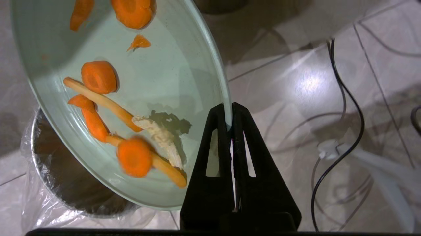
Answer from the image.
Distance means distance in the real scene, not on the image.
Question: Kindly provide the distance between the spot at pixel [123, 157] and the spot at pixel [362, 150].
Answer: 20.2 inches

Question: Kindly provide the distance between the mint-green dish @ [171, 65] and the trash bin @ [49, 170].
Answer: 10.3 inches

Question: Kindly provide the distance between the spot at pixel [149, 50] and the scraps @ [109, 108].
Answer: 2.7 inches

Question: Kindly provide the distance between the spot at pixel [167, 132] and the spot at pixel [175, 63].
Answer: 2.2 inches

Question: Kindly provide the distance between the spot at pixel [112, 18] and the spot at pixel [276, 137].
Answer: 17.1 inches

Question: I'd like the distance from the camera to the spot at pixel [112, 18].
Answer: 5.9 inches

